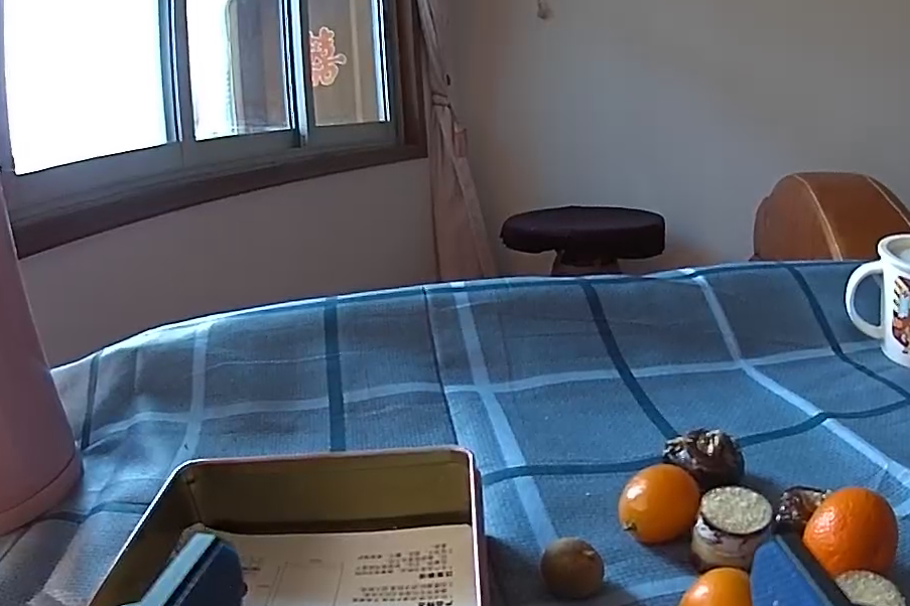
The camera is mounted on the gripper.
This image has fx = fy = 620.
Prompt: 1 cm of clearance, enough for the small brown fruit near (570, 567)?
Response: no

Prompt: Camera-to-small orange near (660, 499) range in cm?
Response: 27.4 cm

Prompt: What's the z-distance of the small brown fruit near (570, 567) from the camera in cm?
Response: 24.6 cm

